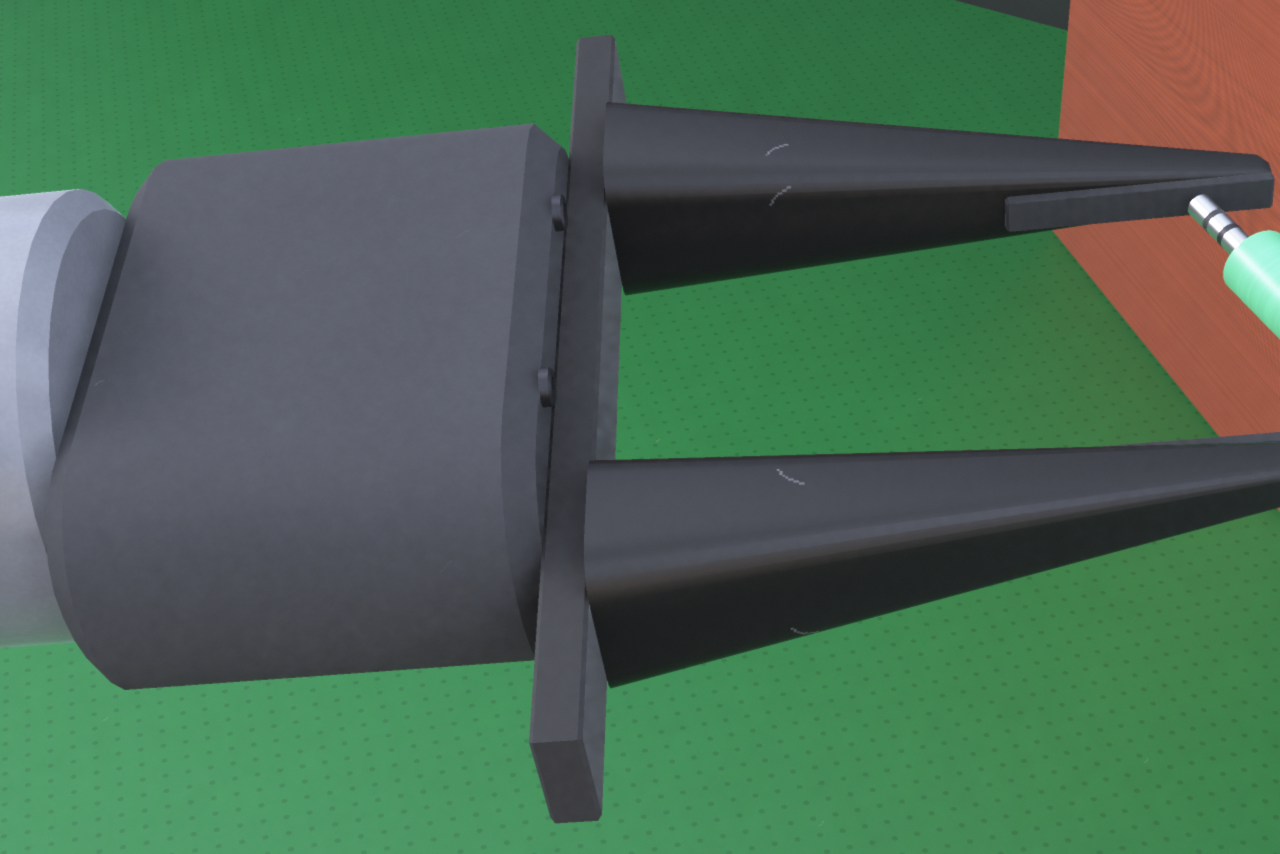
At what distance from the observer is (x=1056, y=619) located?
1815mm

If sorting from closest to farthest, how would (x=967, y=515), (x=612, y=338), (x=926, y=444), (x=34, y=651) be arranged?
(x=967, y=515) < (x=612, y=338) < (x=34, y=651) < (x=926, y=444)

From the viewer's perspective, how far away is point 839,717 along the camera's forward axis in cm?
172.3

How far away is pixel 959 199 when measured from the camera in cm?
30.0

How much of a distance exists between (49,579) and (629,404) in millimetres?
1830

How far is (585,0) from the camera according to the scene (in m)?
2.911

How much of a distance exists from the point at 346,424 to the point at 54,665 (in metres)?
1.623

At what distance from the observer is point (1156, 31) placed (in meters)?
2.017

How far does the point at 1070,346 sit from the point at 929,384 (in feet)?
0.527

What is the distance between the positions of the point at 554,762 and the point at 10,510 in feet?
0.261

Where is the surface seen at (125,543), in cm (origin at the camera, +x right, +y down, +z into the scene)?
(-6.2, 1.4, 25.9)

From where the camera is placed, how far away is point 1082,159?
0.298 meters

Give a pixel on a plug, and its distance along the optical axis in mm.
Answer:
(1245,261), 282 mm

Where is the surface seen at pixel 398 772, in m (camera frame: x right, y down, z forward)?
(-0.189, 0.270, 1.687)

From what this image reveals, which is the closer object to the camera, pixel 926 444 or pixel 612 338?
pixel 612 338

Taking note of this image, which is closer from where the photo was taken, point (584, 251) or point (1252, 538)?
point (584, 251)

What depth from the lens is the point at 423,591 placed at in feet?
0.845

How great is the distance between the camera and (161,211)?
0.296 m
